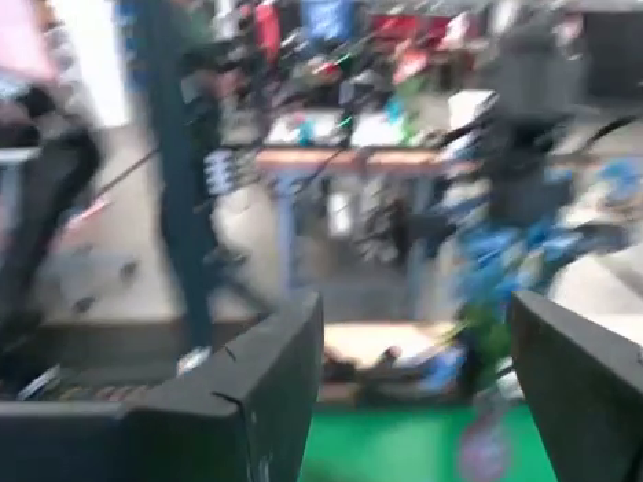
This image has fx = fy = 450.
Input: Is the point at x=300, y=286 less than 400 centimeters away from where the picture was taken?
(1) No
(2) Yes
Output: (2)
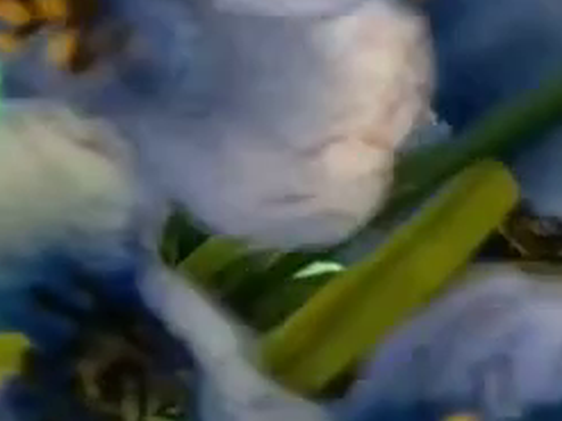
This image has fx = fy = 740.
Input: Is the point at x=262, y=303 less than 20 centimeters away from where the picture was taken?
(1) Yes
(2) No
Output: (1)
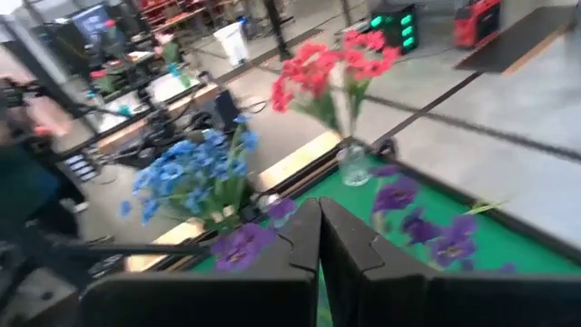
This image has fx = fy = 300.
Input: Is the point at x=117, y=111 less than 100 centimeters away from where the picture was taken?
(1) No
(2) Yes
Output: (1)
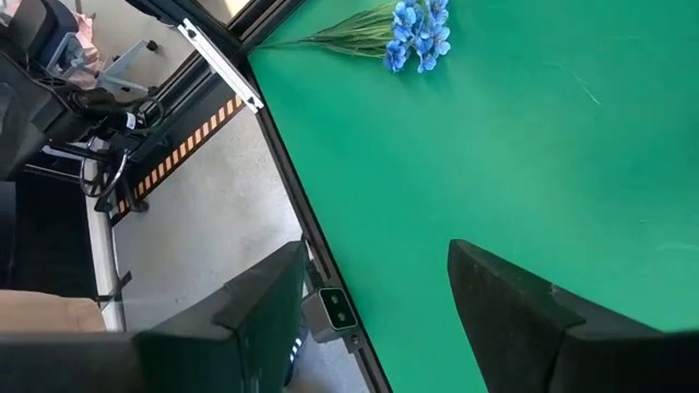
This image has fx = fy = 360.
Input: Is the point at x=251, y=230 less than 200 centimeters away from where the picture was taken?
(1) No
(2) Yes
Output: (2)
